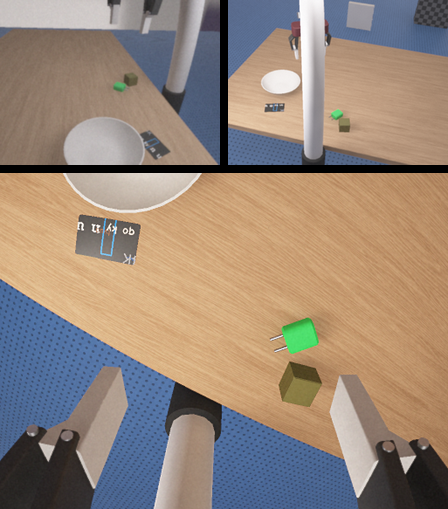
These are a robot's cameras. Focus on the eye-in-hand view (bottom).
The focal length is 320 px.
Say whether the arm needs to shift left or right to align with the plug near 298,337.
right
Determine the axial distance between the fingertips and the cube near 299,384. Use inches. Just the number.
8.8
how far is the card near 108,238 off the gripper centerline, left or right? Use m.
left by 0.160
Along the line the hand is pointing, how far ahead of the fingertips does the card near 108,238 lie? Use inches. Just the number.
10.6
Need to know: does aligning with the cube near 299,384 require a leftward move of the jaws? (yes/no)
no
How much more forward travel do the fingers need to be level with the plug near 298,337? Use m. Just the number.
0.243
